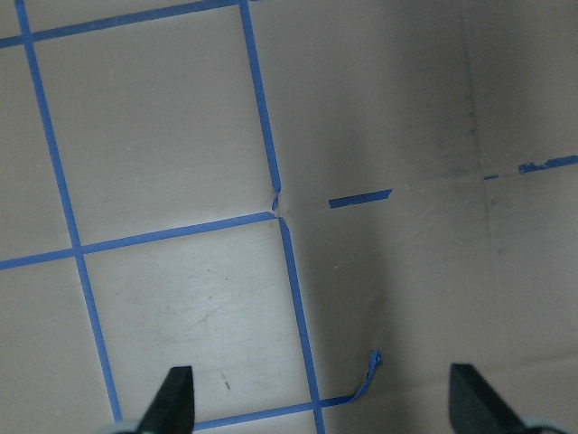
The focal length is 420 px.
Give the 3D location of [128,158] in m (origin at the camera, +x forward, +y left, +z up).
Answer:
(0.479, 0.188, 0.066)

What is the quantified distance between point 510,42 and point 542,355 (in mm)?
378

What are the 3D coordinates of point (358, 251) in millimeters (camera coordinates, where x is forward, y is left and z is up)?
(496, -79, -42)

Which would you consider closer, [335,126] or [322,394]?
[335,126]

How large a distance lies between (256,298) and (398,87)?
0.296 m

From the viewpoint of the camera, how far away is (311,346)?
0.509m

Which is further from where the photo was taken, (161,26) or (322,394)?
(322,394)

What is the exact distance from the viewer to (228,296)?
0.500 meters

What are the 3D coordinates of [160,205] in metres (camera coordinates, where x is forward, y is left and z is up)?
(0.486, 0.154, 0.013)

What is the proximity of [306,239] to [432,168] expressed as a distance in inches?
6.60

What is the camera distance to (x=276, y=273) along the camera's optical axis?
49.8 cm

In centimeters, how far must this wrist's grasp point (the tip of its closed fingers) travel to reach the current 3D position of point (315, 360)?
37.0

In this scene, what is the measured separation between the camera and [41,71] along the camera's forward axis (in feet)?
1.530

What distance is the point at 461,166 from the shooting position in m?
0.487

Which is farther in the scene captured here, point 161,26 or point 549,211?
point 549,211

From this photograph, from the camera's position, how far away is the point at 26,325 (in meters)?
0.499

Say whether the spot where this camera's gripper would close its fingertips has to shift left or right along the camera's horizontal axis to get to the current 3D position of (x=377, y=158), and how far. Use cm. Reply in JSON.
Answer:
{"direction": "right", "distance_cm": 8.7}

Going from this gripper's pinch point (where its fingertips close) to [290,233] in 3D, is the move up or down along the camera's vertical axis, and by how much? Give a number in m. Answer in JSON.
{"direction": "up", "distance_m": 0.038}

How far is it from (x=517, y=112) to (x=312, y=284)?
310mm

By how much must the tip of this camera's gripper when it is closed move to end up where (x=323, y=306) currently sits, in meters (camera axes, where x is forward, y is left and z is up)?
(0.343, -0.025, -0.051)

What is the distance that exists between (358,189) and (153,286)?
26.8 cm

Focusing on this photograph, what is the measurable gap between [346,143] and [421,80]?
11.0 centimetres

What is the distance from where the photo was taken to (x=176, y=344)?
506mm

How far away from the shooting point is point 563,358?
0.517m

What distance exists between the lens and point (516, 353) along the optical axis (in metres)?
0.515
